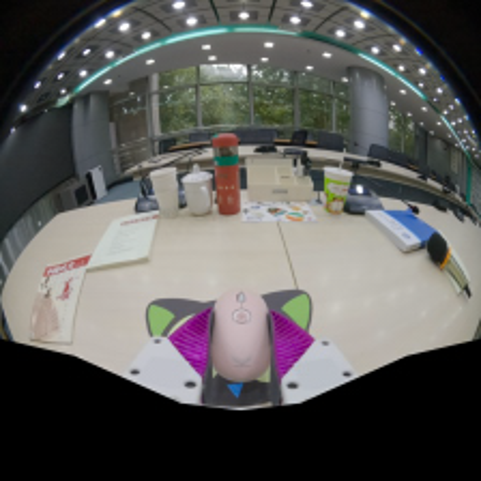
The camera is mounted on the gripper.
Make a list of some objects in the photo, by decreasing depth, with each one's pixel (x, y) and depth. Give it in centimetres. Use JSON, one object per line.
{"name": "beige storage box", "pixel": [269, 179], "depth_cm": 60.3}
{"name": "colorful sticker sheet", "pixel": [252, 211], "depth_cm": 53.7}
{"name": "white paper cup", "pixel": [168, 198], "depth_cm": 49.9}
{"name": "white lidded mug", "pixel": [198, 185], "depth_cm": 47.1}
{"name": "white lidded mug", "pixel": [164, 181], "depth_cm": 46.6}
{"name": "white paper cup", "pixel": [338, 181], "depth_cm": 44.1}
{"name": "red thermos bottle", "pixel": [224, 144], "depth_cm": 42.4}
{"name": "white paper booklet", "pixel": [127, 239], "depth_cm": 42.2}

